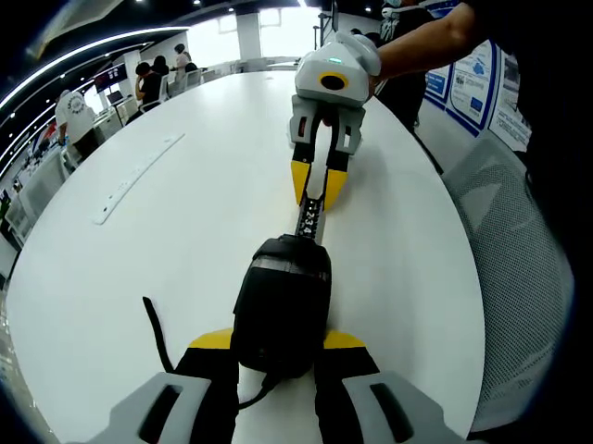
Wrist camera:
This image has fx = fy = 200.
Q: I want to know how far the surface at [346, 303] is from the surface at [122, 277].
A: Around 24.9 cm, point to point.
Q: What distance is the surface at [163, 328] from the camera at?
A: 14.3 cm or so.
Q: Which is the closer of the two, the surface at [346, 303] or the surface at [134, 200]?
A: The surface at [346, 303] is closer to the camera.
Q: Depth estimate for the surface at [424, 207], please.
A: It's about 23.3 cm away.
Q: Distance of the surface at [202, 164] from the lens?
A: Roughly 29.6 cm.
